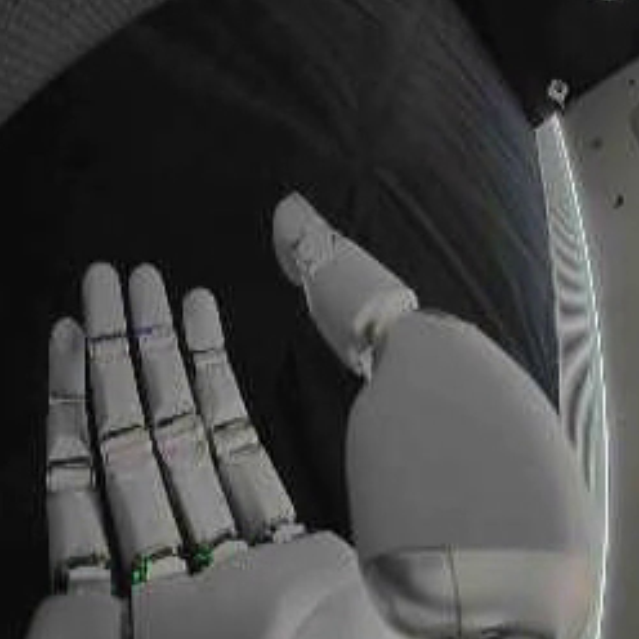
Report the depth value at the surface at [562, 387]. Measure in centimeters. Tell me briefly.
Looks like 147.8 cm.

What's the depth to the surface at [470, 148] in centimeters? Tell me briefly.
Close to 141.2 cm.

How much distance lies between the surface at [264, 359] and the surface at [562, 387], point to point in centimeters? Tell me briefly.
About 158.6 cm apart.

Give me the range from the camera to the surface at [606, 480]. Measure in centimeters. Answer in a sentence.
It's roughly 111.4 cm from the lens.

Tell me how far into the scene the surface at [264, 359] sits, measured from the camera. Measure in centimeters. Tell me briefly.
Maybe 62.2 cm.

How distant is the surface at [606, 480] from the surface at [233, 78] in centimeters? Answer in a sentence.
It comes to 176.7 cm.

camera to the surface at [233, 78] distance pls
Measure in centimeters. Answer in a sentence.
That's 71.9 cm.

For this photo, is the surface at [387, 55] or the surface at [519, 16] closer to the camera? Answer in a sentence.
That's the surface at [387, 55].

